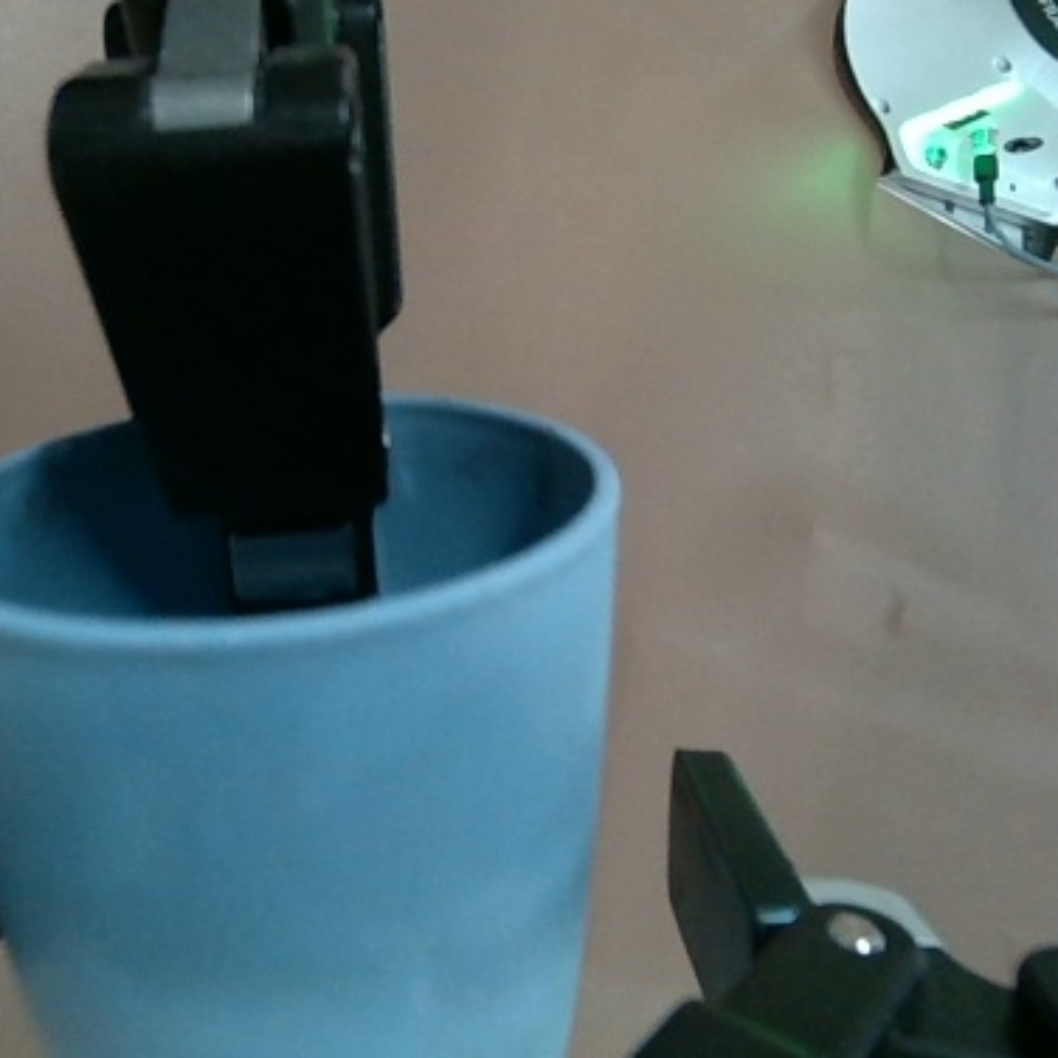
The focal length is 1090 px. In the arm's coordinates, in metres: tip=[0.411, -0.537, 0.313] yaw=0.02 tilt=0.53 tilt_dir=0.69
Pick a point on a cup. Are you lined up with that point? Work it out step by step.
Cup: pixel (291, 839)
Where the gripper would land: (348, 815)
Error right in the picture ≈ -0.026 m
Error up in the picture ≈ 0.006 m, ignoring height (the point only appears below the landing spot because of the viewpoint)
Picture right, in the arm's axes = (cos(yaw), sin(yaw)) = (cos(0.02), sin(0.02)) = (1.000, 0.020)
Picture up, in the arm's axes = (-sin(yaw), cos(yaw)) = (-0.020, 1.000)
Move = error right × picture right + error up × picture up = -0.026 × (1.000, 0.020) + 0.006 × (-0.020, 1.000) = (-0.026, 0.005) m
Goal = tip + move = (0.411, -0.537) + (-0.026, 0.005) = (0.385, -0.532) m
Distance to move = √((-0.026)² + 0.005²) = 0.026 m
Lined up (within 0.02 m)? 0.026 ≥ 0.02, so no
